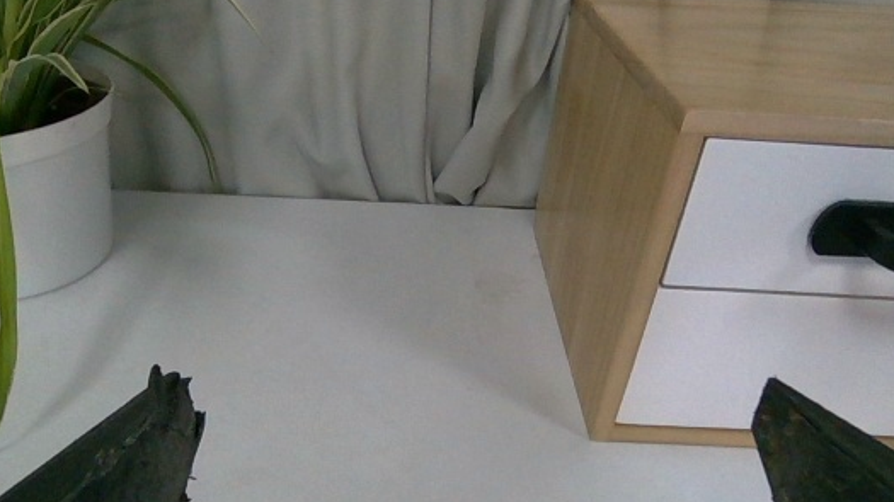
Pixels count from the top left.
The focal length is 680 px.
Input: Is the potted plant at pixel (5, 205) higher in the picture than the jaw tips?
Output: yes
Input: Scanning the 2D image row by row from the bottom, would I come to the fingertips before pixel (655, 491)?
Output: no
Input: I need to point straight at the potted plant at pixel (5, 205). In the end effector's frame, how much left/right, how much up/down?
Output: left 222 mm / down 80 mm
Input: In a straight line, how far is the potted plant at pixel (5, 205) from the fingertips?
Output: 347 mm
